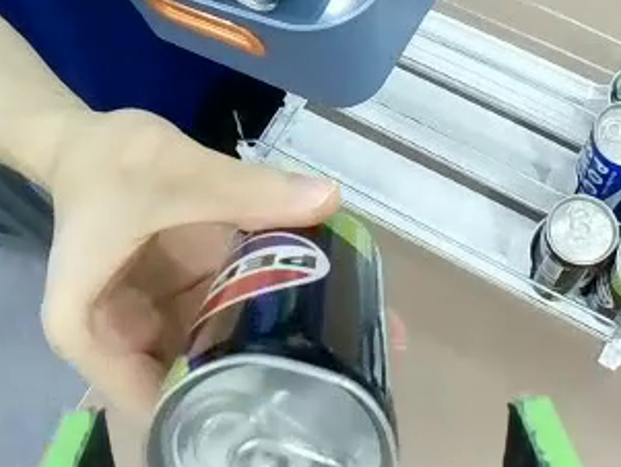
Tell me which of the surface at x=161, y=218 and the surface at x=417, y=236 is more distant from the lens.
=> the surface at x=417, y=236
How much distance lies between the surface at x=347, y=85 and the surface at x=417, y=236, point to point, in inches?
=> 9 inches
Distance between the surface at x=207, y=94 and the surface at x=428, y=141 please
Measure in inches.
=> 11 inches
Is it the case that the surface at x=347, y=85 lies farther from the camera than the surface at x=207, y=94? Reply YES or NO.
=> NO
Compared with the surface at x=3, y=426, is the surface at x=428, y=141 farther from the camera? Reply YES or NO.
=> NO
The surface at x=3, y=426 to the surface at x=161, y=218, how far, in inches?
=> 60 inches
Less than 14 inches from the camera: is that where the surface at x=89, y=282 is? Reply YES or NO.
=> YES
